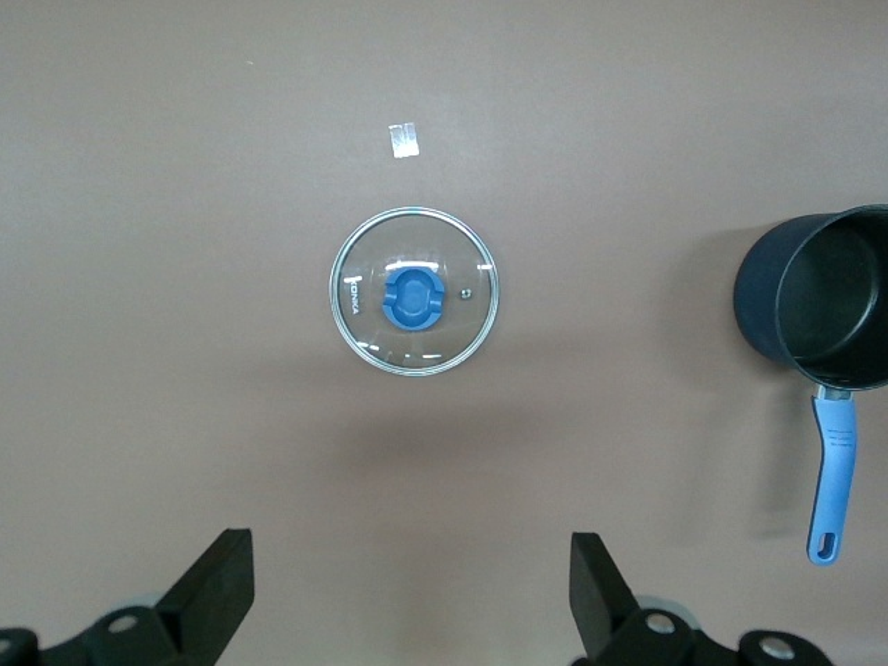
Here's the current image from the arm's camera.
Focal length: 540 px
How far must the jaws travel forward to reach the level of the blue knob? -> 0.341 meters
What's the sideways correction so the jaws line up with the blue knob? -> left: 0.022 meters
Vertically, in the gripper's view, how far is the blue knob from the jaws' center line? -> up: 0.080 meters
